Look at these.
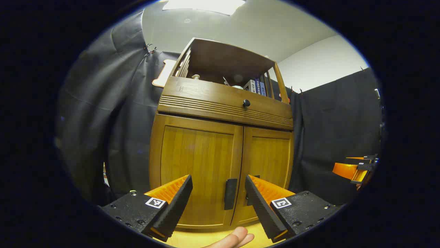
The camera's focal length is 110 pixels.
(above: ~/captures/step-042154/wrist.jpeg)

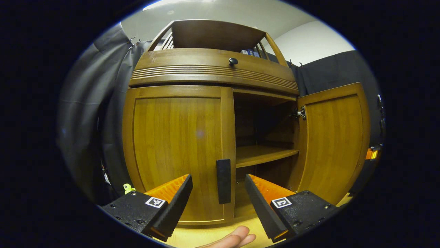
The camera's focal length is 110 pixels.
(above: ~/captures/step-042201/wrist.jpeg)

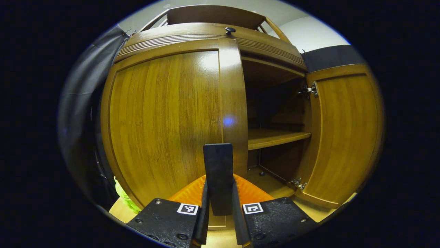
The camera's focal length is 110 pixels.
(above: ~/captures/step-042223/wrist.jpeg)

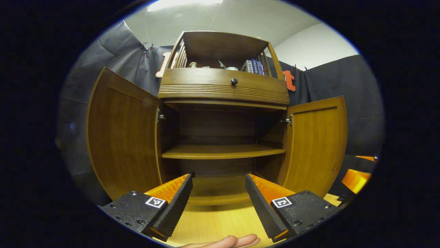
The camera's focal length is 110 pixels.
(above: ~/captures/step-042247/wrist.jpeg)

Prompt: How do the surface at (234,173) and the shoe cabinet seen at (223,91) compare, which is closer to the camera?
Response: It looks like the shoe cabinet seen at (223,91) is nearer.

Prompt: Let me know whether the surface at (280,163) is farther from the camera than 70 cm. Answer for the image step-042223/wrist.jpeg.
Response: Nope

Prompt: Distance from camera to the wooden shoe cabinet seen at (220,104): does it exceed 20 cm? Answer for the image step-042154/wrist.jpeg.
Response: Yep

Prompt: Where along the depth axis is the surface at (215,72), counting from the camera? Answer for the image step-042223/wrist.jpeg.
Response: 14.6 cm from the camera.

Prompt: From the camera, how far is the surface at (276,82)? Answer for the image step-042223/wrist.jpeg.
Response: Roughly 36.5 cm from the viewpoint.

